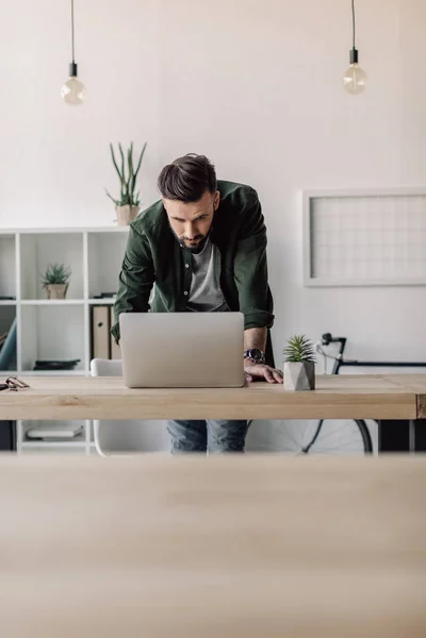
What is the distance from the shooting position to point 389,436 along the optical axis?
2057 mm

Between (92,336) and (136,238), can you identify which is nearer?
(136,238)

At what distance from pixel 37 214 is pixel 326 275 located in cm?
192

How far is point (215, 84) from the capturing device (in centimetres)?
477

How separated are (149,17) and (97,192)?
1.18 meters

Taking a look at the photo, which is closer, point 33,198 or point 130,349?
point 130,349

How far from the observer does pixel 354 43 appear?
464cm

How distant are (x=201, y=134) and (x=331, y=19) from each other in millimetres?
1100

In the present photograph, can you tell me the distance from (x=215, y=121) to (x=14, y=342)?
1.90 meters

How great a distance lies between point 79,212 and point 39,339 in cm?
88

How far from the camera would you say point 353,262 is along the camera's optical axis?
475 centimetres

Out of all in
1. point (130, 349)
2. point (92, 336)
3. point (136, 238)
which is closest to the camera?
point (130, 349)

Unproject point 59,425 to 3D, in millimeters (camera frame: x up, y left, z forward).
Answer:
(-678, 974, 4684)

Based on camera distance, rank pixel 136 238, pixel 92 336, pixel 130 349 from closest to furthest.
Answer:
1. pixel 130 349
2. pixel 136 238
3. pixel 92 336

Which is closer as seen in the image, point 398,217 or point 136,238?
point 136,238

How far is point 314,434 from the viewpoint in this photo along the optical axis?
4895 mm

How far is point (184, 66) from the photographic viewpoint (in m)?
4.77

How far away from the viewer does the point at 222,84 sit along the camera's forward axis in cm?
477

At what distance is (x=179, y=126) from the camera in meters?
4.76

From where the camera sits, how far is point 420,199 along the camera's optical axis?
4.73 m

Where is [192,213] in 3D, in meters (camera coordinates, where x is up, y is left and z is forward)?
(0.38, 0.07, 2.67)

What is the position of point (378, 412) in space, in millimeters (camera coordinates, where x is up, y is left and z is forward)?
(-235, -418, 1868)

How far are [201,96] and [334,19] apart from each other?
0.97 meters
